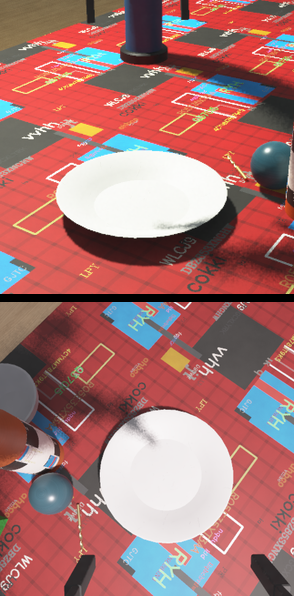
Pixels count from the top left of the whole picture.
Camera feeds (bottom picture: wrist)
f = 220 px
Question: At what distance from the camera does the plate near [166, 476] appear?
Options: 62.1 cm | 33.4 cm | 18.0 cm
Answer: 33.4 cm

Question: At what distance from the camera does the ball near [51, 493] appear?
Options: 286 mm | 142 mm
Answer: 286 mm

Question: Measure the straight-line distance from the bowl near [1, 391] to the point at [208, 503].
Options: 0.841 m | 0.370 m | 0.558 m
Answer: 0.370 m

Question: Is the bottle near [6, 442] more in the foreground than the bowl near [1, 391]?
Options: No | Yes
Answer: Yes

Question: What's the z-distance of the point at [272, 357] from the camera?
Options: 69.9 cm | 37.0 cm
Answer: 37.0 cm

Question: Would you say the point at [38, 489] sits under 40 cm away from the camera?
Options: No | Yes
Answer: Yes

